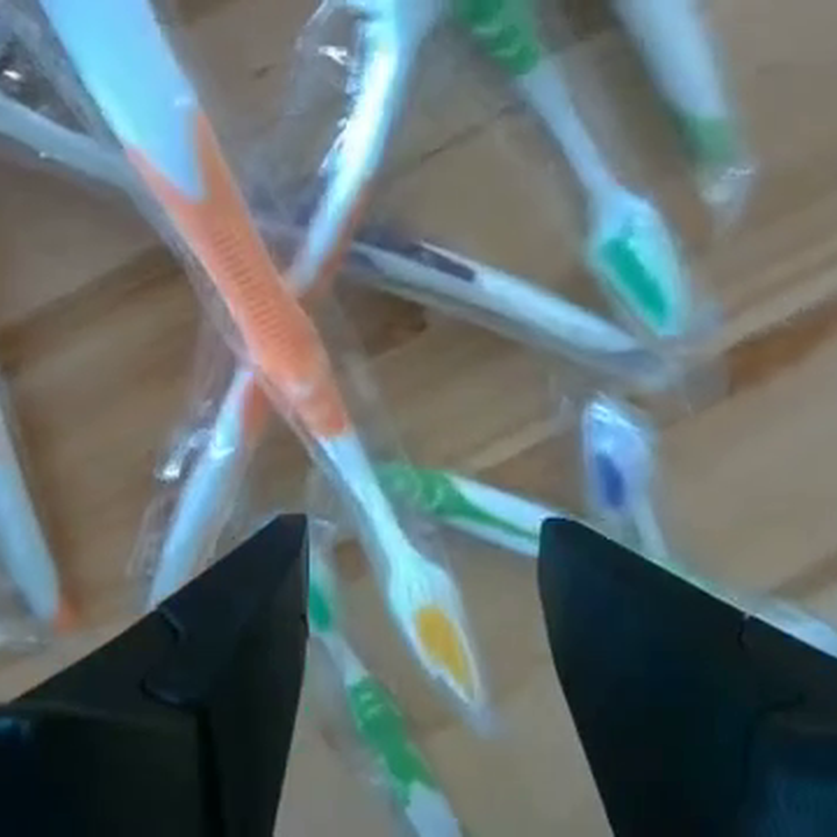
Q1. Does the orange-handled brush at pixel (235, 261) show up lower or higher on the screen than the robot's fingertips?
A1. Higher

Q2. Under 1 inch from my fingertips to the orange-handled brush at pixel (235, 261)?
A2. No

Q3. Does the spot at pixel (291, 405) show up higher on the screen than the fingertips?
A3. Yes

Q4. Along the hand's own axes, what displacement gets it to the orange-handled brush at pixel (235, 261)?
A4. Left 29 mm, up 38 mm, forward 31 mm

